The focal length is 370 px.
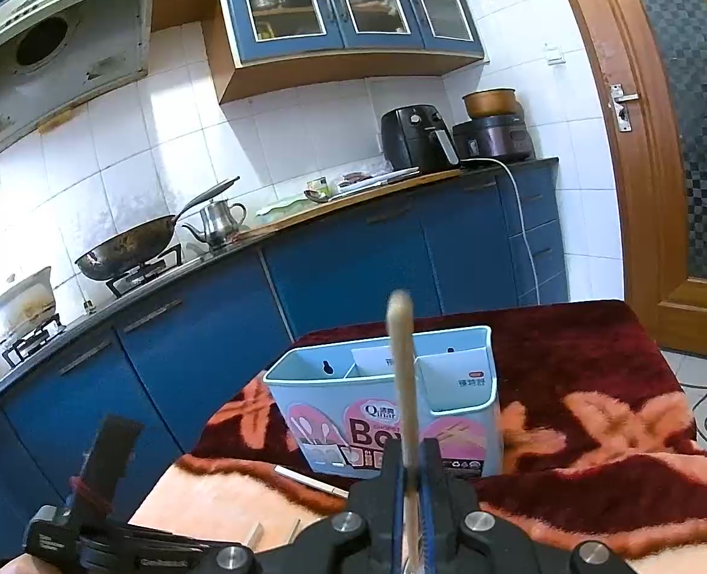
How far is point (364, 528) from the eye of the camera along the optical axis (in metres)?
0.070

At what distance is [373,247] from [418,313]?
0.252 m

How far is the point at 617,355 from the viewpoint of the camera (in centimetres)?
33.5

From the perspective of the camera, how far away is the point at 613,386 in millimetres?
291

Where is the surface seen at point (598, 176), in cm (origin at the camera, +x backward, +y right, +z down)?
(-121.1, 94.1, -49.0)

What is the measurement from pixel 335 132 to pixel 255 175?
1.237ft

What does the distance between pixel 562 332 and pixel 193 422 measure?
0.797m

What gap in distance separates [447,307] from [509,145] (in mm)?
733

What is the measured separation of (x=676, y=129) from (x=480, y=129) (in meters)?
0.763

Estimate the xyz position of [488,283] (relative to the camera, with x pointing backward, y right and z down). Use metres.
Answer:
(-1.238, 0.466, -0.022)

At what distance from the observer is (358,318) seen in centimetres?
99.5

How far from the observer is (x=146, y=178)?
44.31 inches

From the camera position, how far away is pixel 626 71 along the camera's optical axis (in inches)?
34.10

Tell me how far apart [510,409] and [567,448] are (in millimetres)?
72

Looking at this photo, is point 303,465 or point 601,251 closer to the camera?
point 303,465

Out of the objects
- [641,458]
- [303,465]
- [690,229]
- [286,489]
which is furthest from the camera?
[690,229]

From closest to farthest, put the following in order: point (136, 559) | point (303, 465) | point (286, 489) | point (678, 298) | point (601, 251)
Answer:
point (136, 559), point (286, 489), point (303, 465), point (678, 298), point (601, 251)

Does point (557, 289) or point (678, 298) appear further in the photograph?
point (557, 289)

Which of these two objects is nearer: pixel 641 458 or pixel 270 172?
pixel 641 458

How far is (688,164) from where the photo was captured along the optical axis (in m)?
0.823

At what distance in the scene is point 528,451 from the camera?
0.280m

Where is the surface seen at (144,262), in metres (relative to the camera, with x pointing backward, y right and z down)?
(-0.909, -0.573, -0.090)

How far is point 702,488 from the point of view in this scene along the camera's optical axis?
0.146 metres
